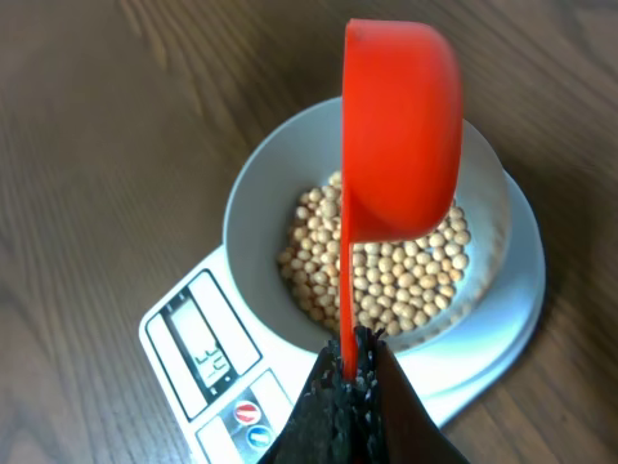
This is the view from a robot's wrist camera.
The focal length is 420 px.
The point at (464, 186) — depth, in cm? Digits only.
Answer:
19
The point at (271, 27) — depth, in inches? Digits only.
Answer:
14
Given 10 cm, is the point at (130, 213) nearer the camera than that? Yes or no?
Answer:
no
